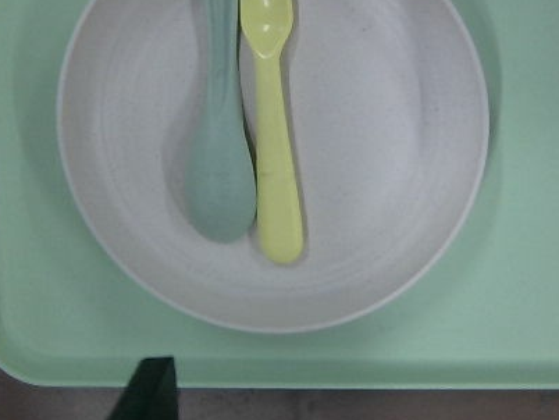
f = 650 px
[request] What left-right shift would put the TCP in line with the plate seen at 384,82?
[reply] Right: 19 millimeters.
[request] In the wrist camera, up or down from the end effector centerline, how far is the plate seen at 384,82?
[reply] Up: 67 millimeters.
[request] What is the projected distance from the fingertips to the plate seen at 384,82 along the approach direction?
[reply] About 167 millimeters.
